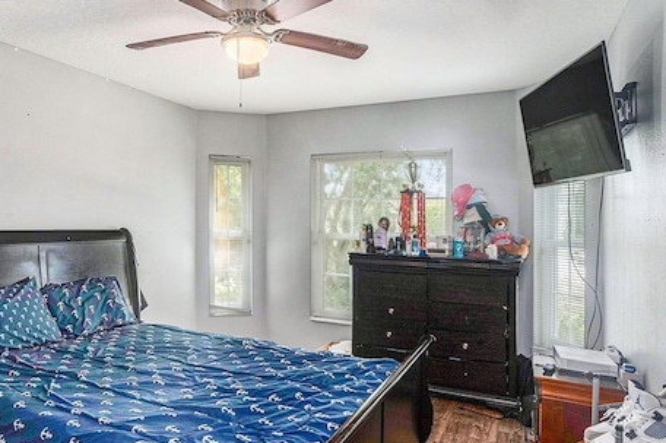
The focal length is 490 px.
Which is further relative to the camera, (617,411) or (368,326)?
(368,326)

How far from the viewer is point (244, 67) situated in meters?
2.67

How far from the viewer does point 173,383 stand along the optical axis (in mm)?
2269

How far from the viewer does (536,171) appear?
2999mm

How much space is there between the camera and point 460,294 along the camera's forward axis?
13.1 ft

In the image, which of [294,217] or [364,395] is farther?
[294,217]

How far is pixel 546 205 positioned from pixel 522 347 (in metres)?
1.19

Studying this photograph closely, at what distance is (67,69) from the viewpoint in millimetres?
3483

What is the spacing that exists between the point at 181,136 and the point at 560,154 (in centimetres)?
338

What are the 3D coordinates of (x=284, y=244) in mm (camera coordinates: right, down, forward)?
(-533, 250, 5207)

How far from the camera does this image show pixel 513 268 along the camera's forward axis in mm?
3862

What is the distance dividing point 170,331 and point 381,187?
8.08 ft

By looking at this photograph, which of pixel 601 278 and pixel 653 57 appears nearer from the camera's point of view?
pixel 653 57

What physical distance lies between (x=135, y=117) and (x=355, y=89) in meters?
1.94

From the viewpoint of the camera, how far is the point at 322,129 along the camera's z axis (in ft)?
16.6

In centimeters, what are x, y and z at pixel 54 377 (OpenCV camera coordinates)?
(-136, 76, 225)

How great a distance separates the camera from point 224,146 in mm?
5072

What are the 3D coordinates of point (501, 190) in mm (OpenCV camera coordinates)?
(1432, -261, 4429)

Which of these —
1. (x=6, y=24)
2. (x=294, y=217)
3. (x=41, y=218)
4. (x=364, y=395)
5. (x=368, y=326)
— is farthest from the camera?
(x=294, y=217)

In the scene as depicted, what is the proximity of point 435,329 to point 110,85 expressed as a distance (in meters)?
3.31

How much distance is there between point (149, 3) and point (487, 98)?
3.03 m

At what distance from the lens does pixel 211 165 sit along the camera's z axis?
5.05 m

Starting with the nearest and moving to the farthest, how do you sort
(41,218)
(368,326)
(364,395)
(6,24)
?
(364,395)
(6,24)
(41,218)
(368,326)
